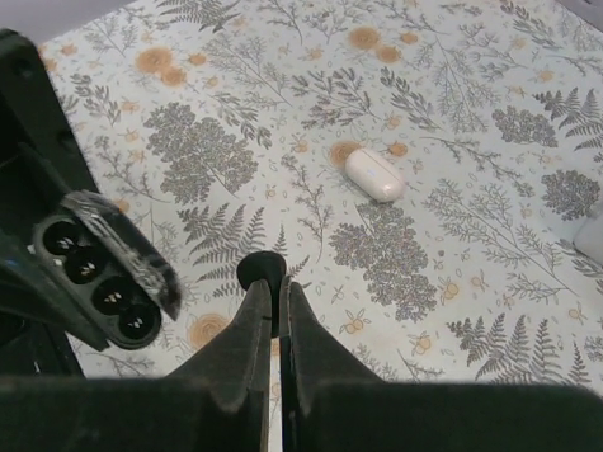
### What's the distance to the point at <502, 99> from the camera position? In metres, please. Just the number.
0.577

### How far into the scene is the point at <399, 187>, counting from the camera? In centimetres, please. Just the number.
50.1

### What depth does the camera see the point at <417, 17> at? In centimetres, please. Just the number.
64.4

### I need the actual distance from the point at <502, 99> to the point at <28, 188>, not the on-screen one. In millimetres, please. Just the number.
513

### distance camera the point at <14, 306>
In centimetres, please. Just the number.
21.5

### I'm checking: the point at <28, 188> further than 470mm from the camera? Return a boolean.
False

